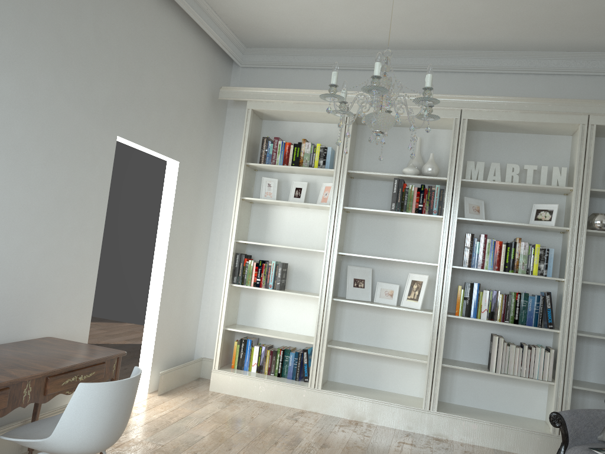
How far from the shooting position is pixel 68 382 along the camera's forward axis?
252cm

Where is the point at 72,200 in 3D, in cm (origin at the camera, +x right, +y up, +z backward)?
(-146, 17, -332)

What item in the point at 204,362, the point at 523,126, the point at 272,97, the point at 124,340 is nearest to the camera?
the point at 523,126

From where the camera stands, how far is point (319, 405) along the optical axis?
4501mm

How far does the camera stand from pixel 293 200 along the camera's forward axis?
499cm

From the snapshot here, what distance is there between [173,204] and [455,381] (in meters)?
2.91

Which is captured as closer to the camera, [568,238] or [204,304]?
[568,238]

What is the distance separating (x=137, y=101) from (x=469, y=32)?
9.02 ft

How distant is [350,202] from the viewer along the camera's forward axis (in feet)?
16.3

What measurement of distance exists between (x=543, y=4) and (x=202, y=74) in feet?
9.38

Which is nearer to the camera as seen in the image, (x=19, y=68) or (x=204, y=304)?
(x=19, y=68)

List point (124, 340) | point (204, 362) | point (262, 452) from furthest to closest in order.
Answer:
point (124, 340)
point (204, 362)
point (262, 452)

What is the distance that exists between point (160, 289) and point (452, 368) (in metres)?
2.63

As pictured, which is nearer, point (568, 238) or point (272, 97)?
point (568, 238)

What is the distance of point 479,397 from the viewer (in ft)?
14.9

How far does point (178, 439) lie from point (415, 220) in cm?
271

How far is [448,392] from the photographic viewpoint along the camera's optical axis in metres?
4.61

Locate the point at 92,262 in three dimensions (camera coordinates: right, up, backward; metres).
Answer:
(-1.43, -0.24, -3.58)

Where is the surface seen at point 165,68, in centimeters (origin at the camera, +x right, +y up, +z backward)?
(-110, 127, -420)

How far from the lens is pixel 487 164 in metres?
4.68

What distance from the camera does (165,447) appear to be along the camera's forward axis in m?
3.35

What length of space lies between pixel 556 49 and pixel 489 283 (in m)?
2.09

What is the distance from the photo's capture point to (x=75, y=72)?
3233 millimetres
